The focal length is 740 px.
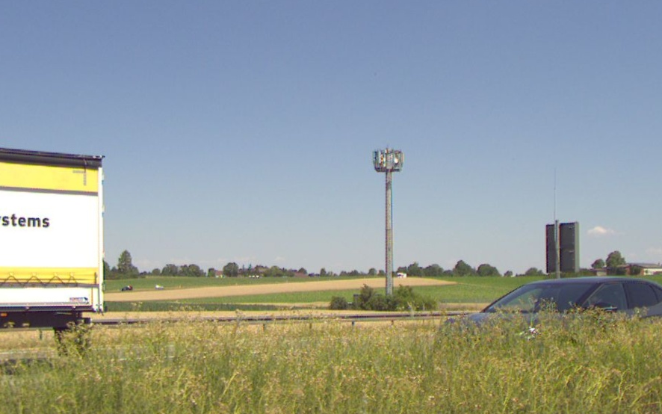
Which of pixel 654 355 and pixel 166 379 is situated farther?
pixel 654 355

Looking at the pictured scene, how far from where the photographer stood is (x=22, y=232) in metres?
12.8

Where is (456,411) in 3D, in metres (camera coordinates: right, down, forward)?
(0.58, 0.92, 3.48)

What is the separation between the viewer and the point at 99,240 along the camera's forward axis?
1369 cm

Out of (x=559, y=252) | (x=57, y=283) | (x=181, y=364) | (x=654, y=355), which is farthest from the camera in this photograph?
(x=559, y=252)

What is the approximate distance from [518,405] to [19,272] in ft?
37.8

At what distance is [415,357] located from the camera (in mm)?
4664

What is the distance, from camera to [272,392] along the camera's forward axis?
306 cm

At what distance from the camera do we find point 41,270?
510 inches

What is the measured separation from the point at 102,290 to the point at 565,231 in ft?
101

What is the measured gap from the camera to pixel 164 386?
10.0 feet

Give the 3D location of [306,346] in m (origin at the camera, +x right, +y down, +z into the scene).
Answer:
(-0.15, 0.80, 4.38)

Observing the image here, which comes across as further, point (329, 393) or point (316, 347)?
point (316, 347)

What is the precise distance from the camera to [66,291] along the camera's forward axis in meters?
13.2

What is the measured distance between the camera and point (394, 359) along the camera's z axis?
4210 millimetres

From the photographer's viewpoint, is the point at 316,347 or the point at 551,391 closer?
the point at 551,391

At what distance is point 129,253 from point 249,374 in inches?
430

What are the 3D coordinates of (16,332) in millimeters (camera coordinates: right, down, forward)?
(-1570, 594, 3486)

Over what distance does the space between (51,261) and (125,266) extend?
1.42 metres

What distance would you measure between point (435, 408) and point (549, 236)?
127 ft

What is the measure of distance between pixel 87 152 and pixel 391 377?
1123 centimetres

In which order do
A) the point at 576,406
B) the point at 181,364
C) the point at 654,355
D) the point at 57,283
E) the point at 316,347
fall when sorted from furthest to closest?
the point at 57,283, the point at 654,355, the point at 316,347, the point at 181,364, the point at 576,406

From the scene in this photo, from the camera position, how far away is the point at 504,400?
328 cm
